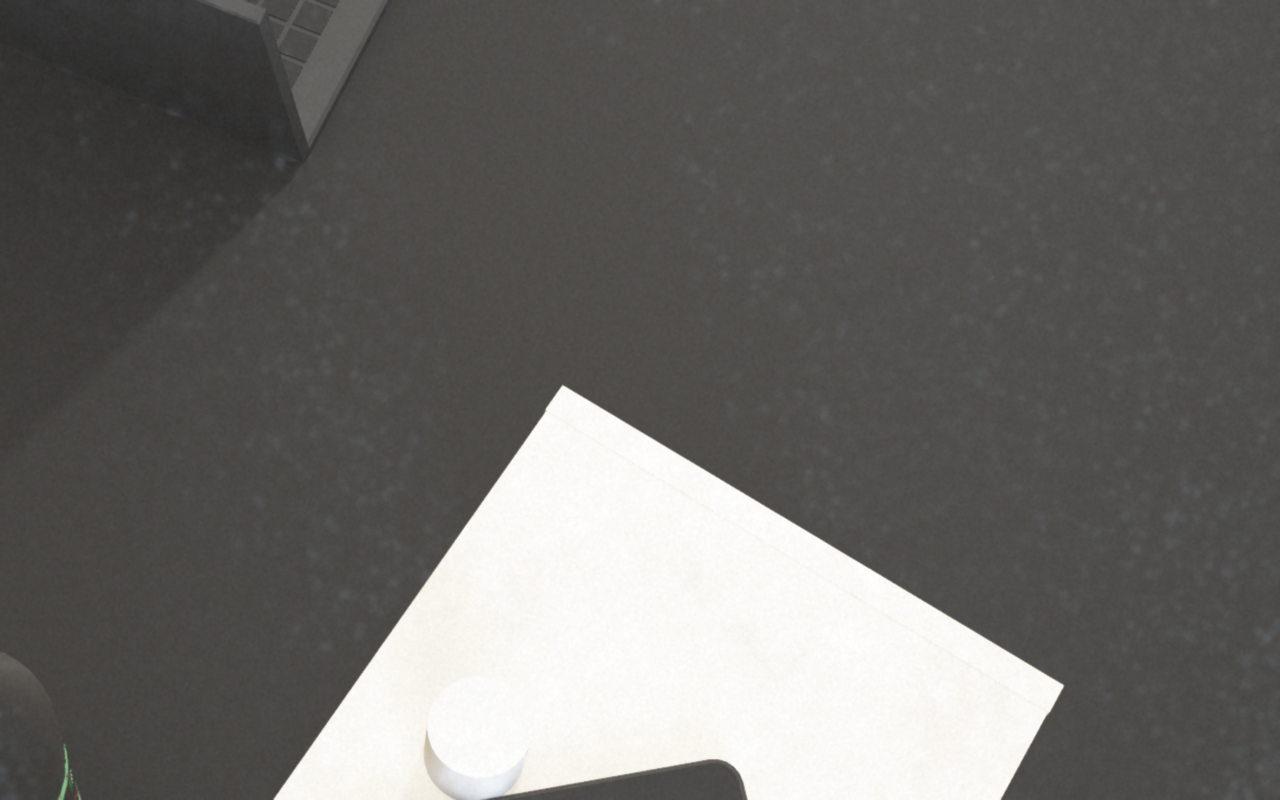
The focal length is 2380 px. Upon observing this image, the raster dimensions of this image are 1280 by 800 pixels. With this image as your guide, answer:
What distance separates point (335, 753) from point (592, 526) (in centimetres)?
12.6

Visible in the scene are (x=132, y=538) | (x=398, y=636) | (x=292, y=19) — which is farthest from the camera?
(x=292, y=19)

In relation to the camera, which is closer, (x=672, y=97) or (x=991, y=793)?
(x=991, y=793)

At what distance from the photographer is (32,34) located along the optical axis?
118.5 centimetres

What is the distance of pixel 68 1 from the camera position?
1108 millimetres

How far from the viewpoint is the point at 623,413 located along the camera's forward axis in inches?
46.70

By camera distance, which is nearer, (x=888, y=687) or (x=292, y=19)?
(x=888, y=687)

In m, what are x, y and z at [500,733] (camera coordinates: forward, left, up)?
(0.800, 0.047, -0.112)

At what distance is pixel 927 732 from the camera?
852 millimetres

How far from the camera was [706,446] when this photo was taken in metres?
1.184

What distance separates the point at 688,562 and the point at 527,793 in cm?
10.8

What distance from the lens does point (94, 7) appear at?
1.101m

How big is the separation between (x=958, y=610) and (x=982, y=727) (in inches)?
12.18

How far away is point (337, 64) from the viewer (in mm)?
1239

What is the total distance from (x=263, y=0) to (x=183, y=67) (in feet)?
0.411

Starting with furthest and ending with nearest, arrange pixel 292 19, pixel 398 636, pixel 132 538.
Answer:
pixel 292 19 → pixel 132 538 → pixel 398 636

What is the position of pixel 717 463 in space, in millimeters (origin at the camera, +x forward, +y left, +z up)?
(1181, -38, -31)

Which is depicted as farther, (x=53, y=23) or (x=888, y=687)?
(x=53, y=23)

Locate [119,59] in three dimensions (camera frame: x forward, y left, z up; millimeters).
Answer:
(1167, 255, 167)

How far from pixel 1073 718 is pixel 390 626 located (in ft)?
1.083

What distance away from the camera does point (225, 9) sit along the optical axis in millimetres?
1032

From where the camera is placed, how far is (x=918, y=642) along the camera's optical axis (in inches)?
34.13

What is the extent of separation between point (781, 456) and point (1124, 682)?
0.200 m
